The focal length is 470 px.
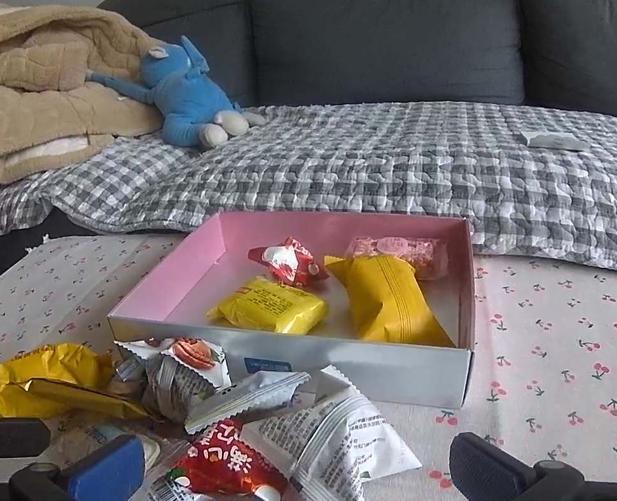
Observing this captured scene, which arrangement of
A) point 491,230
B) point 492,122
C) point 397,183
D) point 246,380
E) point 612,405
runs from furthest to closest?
point 492,122 → point 397,183 → point 491,230 → point 612,405 → point 246,380

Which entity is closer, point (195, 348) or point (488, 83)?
point (195, 348)

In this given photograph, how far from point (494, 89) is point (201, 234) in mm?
690

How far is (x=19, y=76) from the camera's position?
0.824 metres

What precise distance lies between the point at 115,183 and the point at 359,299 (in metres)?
0.477

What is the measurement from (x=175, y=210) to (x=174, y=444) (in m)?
0.377

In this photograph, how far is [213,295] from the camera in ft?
1.378

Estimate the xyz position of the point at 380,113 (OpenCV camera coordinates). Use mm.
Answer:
(129, -250, 825)

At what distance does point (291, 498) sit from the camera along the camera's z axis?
21.3 cm

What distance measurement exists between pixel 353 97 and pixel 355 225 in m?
0.557

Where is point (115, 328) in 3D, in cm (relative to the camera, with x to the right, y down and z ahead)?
(-14.1, 5.4, 32.1)

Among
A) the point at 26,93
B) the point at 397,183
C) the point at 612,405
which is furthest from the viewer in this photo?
the point at 26,93

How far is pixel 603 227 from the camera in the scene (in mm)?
397

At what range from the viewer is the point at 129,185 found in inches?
26.34

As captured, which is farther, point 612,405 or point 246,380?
point 612,405

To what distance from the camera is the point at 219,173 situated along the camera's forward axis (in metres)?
0.587

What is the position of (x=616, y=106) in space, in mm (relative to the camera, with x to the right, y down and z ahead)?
(591, -306, 749)

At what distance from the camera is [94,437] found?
23.9cm

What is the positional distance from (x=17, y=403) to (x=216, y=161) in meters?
0.430

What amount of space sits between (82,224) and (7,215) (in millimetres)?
212

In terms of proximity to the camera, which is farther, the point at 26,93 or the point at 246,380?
the point at 26,93

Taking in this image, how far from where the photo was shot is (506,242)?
1.387ft

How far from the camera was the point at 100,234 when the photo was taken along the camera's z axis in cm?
61.2
